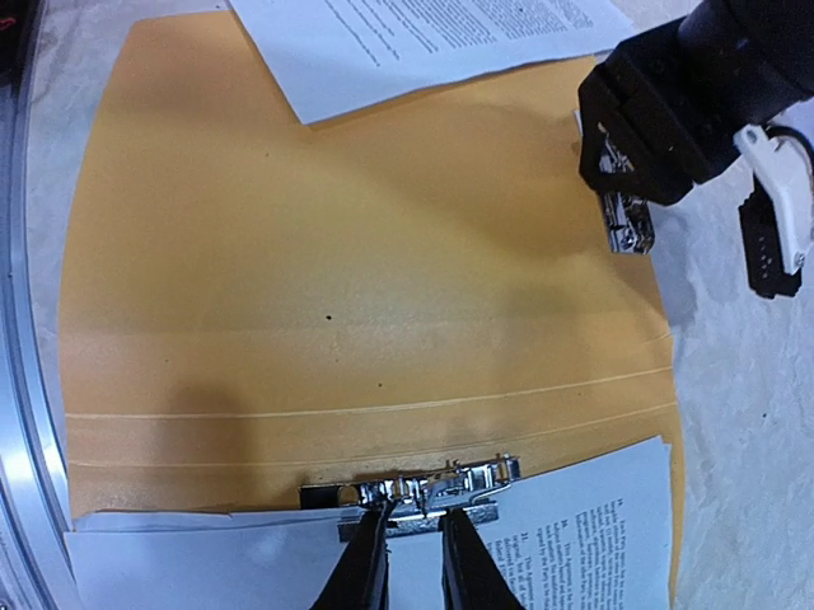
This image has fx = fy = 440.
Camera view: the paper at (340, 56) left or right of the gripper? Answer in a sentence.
Aligning the TCP with the paper at (340, 56) requires a shift to the left.

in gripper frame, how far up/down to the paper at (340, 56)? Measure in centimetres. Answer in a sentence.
For the arm to point straight at the paper at (340, 56), its up/down shift in the end effector's frame is 12.3cm up.

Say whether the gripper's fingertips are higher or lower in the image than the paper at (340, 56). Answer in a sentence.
In the image, the gripper's fingertips appear lower than the paper at (340, 56).

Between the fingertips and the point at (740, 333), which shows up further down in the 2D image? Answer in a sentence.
In the 2D image, the fingertips appear further down.

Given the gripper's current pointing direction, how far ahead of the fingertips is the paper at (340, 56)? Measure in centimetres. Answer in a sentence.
Only counting the approach direction, the paper at (340, 56) is forward of the fingertip plane by 19.1cm.

